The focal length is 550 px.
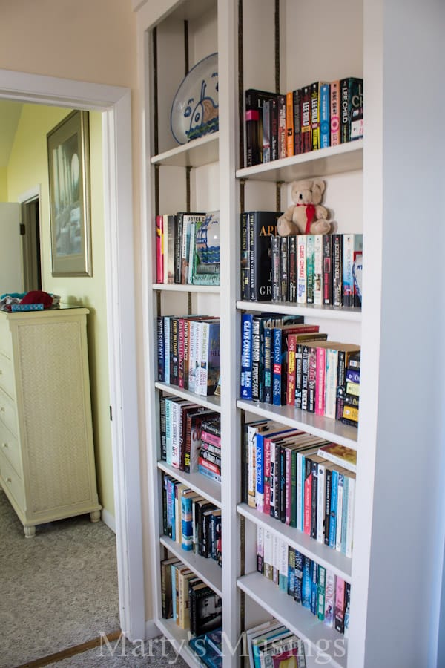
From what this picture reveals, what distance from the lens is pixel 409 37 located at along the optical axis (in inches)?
42.7

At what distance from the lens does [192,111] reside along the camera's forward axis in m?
1.85

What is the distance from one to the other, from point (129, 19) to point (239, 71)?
2.22ft

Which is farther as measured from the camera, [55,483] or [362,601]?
[55,483]

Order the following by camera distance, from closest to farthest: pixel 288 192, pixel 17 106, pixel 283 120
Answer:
pixel 283 120 < pixel 288 192 < pixel 17 106

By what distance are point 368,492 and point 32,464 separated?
90.8 inches

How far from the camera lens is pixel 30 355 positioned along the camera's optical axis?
116 inches

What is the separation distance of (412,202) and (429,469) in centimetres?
60

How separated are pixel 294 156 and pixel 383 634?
1.12 meters

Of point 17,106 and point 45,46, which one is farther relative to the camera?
point 17,106

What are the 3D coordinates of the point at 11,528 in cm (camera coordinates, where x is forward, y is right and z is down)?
(311, -120, 110)

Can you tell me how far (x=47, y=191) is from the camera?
386cm

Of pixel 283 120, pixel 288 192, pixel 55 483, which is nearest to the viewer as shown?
pixel 283 120

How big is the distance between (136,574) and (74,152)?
2293 mm

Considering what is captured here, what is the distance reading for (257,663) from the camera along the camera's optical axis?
64.7 inches

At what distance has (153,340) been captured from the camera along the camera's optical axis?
6.59ft

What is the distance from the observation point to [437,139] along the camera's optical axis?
1.16 metres

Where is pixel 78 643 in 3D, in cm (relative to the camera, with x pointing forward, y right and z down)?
(215, -57, 121)

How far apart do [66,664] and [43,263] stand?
9.33 feet

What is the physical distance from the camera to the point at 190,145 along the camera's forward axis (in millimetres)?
1704

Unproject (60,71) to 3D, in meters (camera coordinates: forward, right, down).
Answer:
(1.81, -0.53, -0.86)

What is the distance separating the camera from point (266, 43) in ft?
5.14
